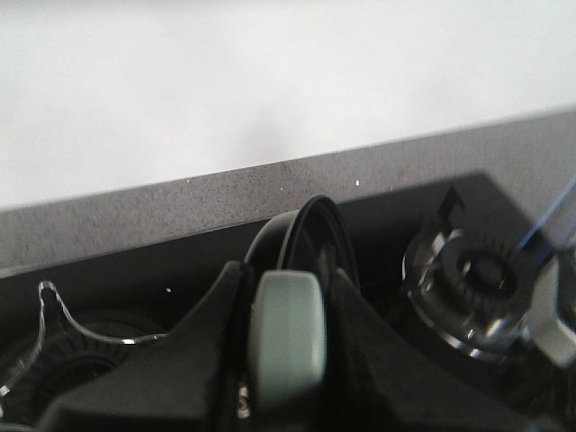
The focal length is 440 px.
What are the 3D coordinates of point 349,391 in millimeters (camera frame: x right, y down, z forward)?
(11, 34, 77)

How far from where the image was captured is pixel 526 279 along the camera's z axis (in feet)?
1.690

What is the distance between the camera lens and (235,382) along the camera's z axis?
0.278ft

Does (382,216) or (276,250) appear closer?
(276,250)

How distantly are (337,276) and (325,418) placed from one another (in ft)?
0.110

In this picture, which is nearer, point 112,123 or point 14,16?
point 14,16

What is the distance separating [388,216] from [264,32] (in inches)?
11.34

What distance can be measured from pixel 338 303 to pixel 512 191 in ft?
2.175

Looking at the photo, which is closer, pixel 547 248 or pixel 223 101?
pixel 223 101

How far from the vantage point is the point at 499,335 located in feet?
1.581

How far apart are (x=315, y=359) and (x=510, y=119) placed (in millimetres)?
835

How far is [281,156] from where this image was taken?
2.125ft

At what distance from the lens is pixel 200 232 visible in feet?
1.788

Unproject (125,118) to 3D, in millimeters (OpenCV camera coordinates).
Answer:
(-185, -88, 502)

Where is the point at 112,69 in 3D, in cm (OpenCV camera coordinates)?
(-18.1, -13.0, 45.6)

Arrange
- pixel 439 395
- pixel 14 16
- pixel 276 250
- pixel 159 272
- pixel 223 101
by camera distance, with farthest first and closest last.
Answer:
pixel 223 101
pixel 159 272
pixel 14 16
pixel 276 250
pixel 439 395

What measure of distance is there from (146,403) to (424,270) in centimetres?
50.5

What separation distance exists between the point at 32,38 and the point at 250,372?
0.431m

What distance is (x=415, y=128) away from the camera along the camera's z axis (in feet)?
2.356

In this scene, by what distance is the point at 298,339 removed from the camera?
8.7 cm

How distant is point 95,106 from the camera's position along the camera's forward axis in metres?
0.479

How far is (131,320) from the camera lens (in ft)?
1.302

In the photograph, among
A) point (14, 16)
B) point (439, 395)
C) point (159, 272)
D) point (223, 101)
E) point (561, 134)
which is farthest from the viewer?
point (561, 134)
